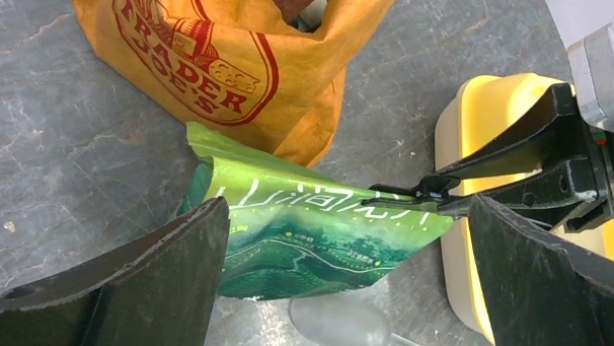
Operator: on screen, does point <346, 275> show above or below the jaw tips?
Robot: In the camera image, point <346, 275> is below the jaw tips.
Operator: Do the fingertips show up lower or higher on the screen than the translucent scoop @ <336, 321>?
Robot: In the shot, the fingertips appear higher than the translucent scoop @ <336, 321>.
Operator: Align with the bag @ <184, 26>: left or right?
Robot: My answer: left.
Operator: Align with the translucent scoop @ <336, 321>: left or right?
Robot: My answer: left.
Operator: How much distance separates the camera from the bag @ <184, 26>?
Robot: Close to 29.9 centimeters.
